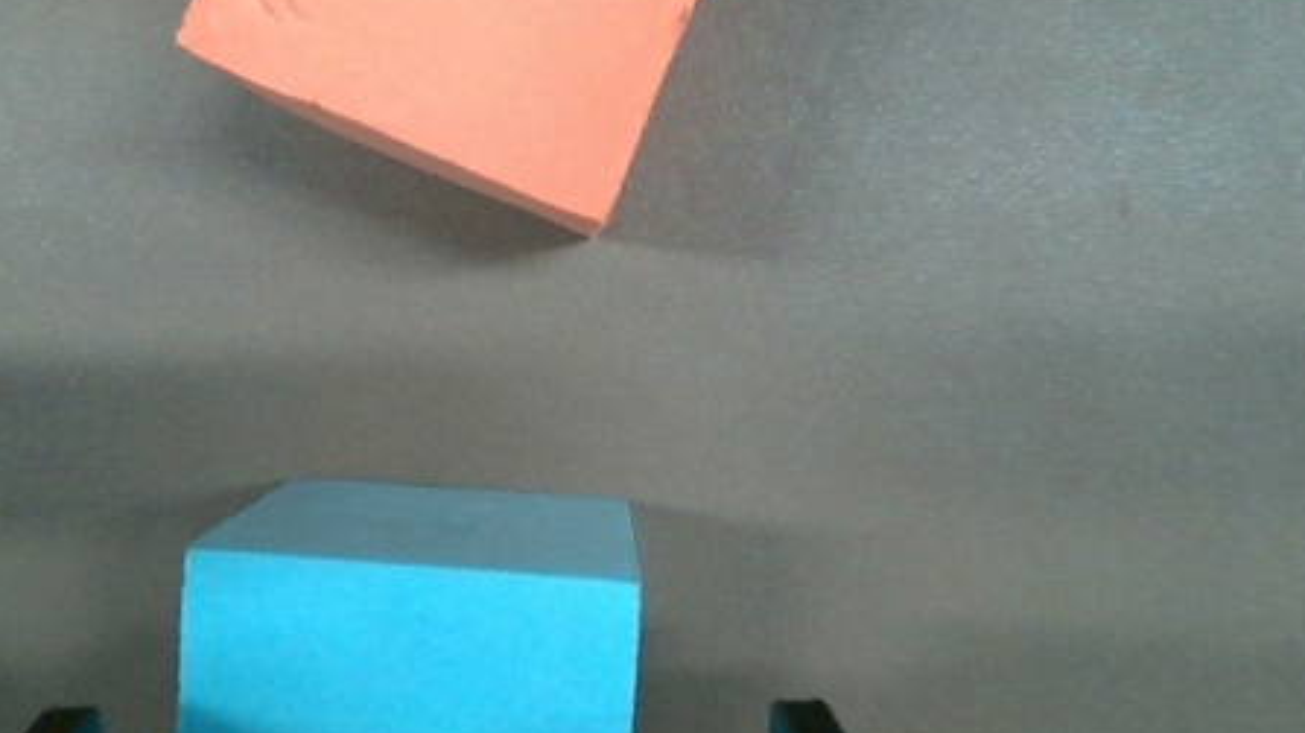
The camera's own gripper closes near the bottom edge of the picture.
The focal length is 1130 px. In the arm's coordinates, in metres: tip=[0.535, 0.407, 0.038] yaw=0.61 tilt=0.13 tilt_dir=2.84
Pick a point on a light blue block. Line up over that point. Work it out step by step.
Light blue block: pixel (407, 699)
Where the gripper would land: (440, 722)
Gap right in the picture ≈ -0.001 m
Gap up in the picture ≈ 0.009 m
Picture right, in the arm's axes = (cos(yaw), sin(yaw)) = (cos(0.61), sin(0.61)) = (0.820, 0.573)
Picture up, in the arm's axes = (-sin(yaw), cos(yaw)) = (-0.573, 0.820)
Move = gap right · picture right + gap up · picture up = -0.001 · (0.820, 0.573) + 0.009 · (-0.573, 0.820) = (-0.006, 0.007) m
New position = tip + move = (0.535, 0.407) + (-0.006, 0.007) = (0.529, 0.414) m
Distance to move = √((-0.006)² + 0.007²) = 0.009 m
Already lined up (within 0.02 m)? 0.009 < 0.02, so yes
